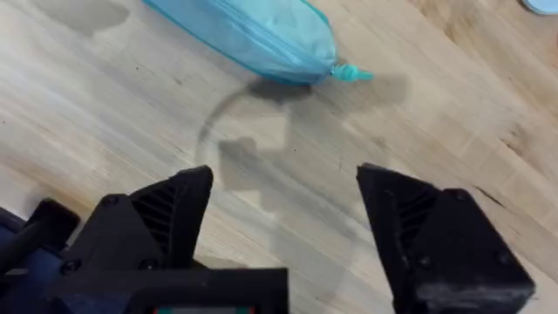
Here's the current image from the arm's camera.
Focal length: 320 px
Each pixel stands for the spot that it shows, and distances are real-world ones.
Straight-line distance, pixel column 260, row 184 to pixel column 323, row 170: 7 cm.
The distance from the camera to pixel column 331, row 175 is 37 cm.
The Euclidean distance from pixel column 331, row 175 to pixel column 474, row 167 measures 17 cm.
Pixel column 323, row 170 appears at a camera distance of 37 cm.
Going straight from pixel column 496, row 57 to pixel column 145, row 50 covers 38 cm.
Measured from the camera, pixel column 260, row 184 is 37 cm away.
